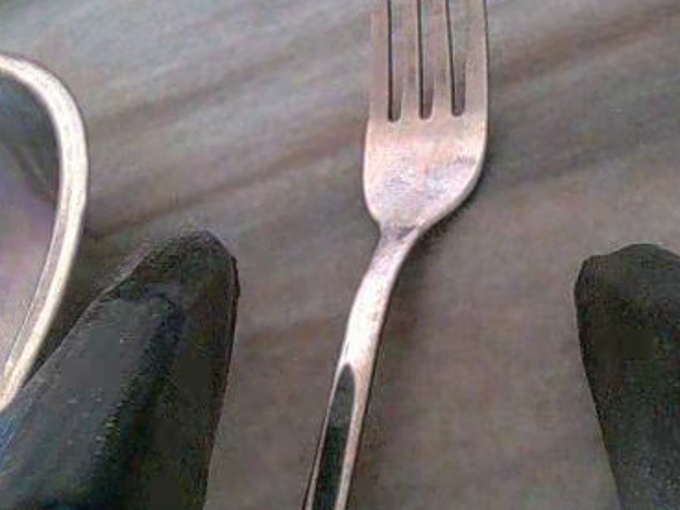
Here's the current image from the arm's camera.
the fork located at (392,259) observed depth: 11.2 centimeters.
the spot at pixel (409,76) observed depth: 13.6 centimeters.
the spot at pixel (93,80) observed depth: 18.3 centimeters.
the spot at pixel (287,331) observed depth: 11.4 centimeters.
